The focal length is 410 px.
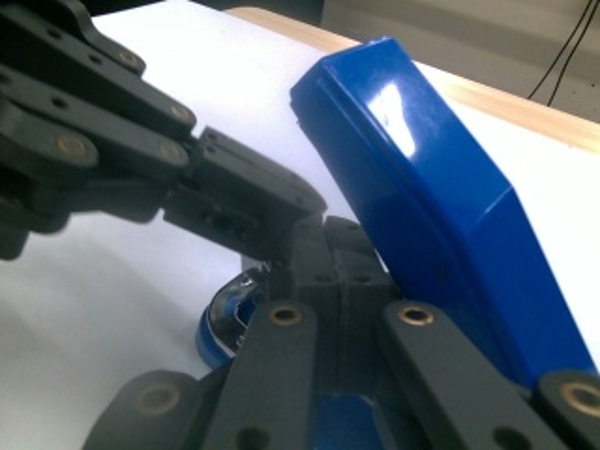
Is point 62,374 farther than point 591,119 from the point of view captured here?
No

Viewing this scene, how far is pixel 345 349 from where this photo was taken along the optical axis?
7.3 cm

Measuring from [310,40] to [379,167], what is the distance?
38.7 centimetres

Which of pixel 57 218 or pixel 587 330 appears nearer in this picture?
pixel 57 218

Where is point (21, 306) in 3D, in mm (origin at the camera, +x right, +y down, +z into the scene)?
(-102, 30, 145)

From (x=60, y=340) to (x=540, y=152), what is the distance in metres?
0.26

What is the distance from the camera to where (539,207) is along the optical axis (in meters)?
0.21

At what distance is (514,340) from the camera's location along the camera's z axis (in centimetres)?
6.9

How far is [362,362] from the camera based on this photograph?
7.3 centimetres

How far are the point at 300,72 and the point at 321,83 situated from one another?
252mm

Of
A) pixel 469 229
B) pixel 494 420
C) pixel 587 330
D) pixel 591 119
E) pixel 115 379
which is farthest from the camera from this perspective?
pixel 591 119

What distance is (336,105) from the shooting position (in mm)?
72

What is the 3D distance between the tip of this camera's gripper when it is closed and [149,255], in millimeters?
87

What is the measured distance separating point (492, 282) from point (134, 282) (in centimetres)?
13.1

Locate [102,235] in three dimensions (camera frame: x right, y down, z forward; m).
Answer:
(-0.085, 0.004, 0.173)

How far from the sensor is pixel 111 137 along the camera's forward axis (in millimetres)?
82

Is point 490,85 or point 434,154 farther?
point 490,85

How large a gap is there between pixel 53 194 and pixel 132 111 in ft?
0.12

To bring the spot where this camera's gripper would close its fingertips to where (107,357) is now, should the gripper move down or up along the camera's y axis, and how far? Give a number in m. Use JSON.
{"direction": "down", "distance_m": 0.038}

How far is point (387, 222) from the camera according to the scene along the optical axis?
7.4cm

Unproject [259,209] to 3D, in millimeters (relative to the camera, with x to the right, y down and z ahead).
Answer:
(-11, -4, 106)

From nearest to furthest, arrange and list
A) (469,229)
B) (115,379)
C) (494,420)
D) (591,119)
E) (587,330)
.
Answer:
1. (494,420)
2. (469,229)
3. (115,379)
4. (587,330)
5. (591,119)

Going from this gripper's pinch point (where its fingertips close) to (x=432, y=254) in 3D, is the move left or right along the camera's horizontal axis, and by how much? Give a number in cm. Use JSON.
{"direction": "right", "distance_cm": 1.7}

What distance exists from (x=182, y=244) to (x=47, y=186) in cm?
10.1

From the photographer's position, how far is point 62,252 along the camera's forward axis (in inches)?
6.49

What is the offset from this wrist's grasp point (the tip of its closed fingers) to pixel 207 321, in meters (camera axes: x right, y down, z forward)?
(-0.036, 0.025, 0.019)

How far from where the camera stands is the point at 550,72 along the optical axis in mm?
1162
